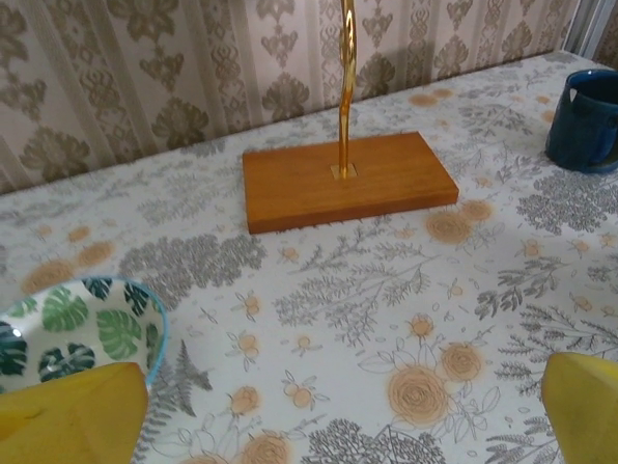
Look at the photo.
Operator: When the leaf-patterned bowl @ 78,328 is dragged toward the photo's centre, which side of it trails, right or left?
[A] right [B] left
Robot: B
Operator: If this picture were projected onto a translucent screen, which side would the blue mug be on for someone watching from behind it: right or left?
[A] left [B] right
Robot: A
